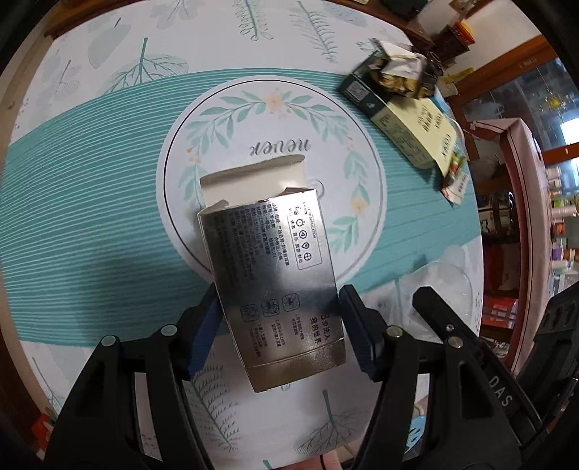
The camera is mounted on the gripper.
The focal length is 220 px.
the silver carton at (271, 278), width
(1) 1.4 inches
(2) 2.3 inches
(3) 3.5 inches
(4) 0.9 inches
2
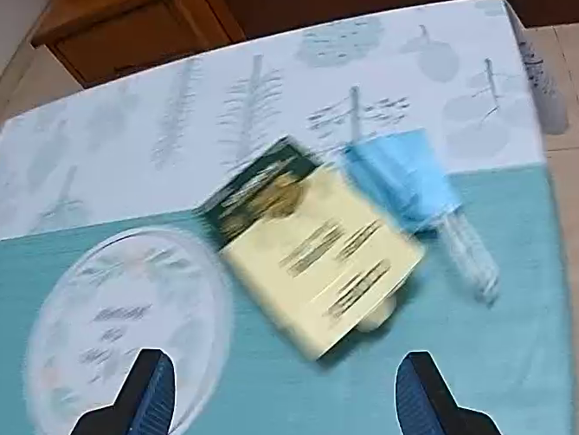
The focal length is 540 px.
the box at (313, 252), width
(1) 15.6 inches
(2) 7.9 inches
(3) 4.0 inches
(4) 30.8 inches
3
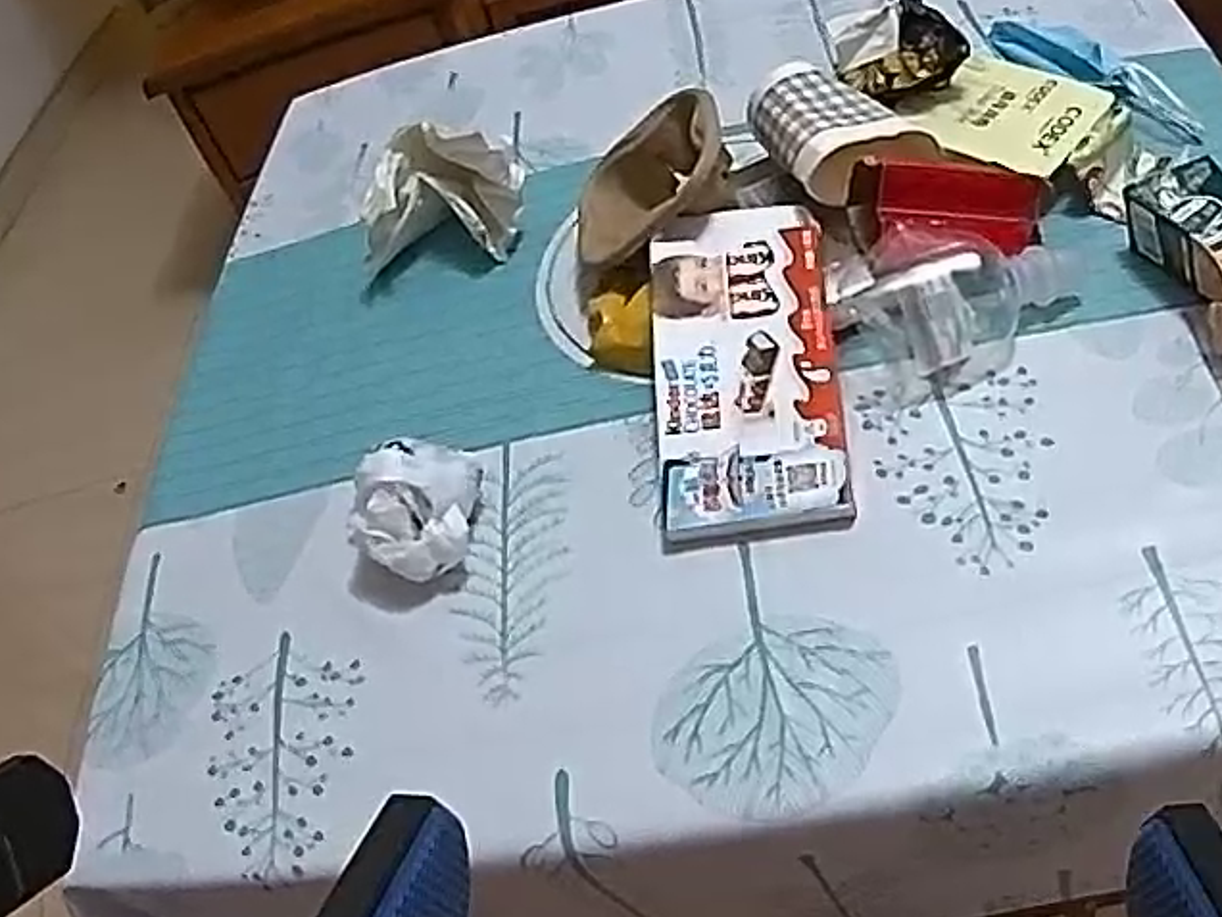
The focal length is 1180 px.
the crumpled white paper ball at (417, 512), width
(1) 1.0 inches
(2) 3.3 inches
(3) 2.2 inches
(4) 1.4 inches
3
